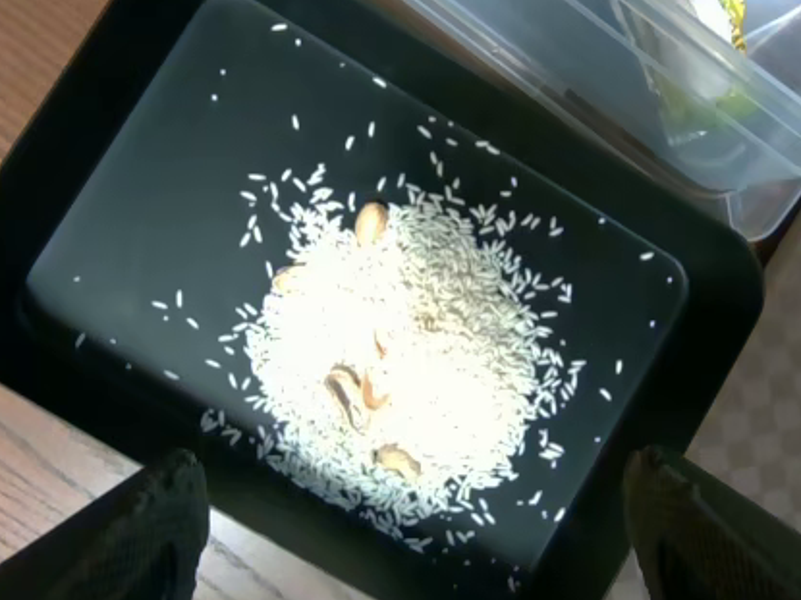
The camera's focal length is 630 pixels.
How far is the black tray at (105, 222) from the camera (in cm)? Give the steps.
Real size ~ 19.4 cm
Opposite edges: (222, 509), (481, 79)
Size in the image = sqrt((481 - 222)**2 + (509 - 79)**2) = 502 px
Distance from the camera = focal length * real size / size in the image = 630 * 19.4 / 502 = 24.3 cm
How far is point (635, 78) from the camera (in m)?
0.24
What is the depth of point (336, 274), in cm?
26.5
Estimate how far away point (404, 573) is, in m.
0.26
